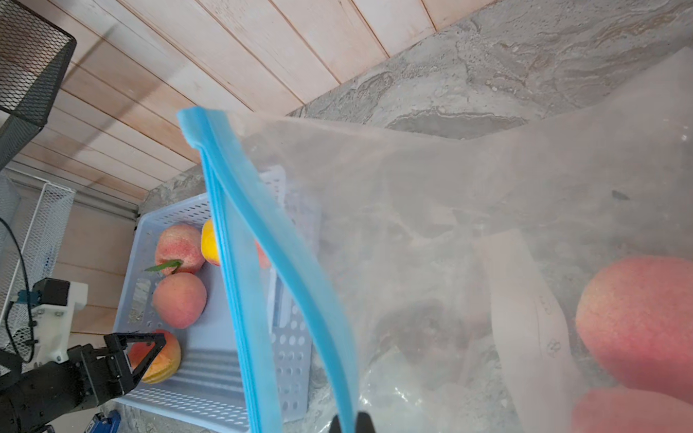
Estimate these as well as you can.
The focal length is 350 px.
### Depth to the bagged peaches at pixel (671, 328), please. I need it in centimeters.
Around 18.1 centimeters

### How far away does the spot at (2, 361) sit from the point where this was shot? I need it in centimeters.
Around 32.0 centimeters

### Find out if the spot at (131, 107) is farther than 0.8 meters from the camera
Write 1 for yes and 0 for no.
0

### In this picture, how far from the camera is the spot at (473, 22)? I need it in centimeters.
Around 39.7 centimeters

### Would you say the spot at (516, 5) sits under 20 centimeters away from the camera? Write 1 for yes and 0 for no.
0

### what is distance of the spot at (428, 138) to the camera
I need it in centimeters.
Around 38.5 centimeters

